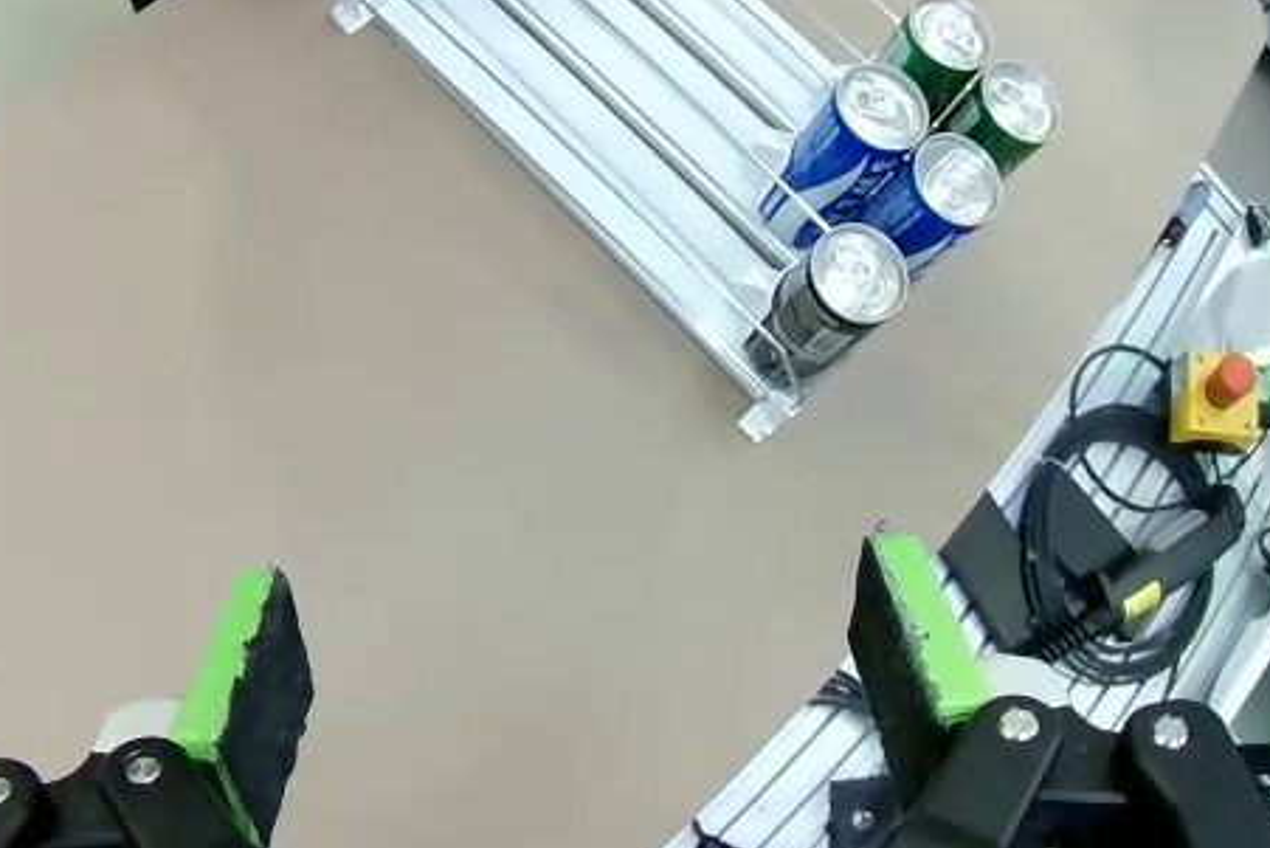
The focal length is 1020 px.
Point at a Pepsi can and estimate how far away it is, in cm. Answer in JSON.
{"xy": [868, 128], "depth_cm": 49.1}
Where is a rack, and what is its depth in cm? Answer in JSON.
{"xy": [635, 74], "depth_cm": 64.7}
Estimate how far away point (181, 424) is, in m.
0.55
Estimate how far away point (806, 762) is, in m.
0.65
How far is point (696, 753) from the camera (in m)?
0.51
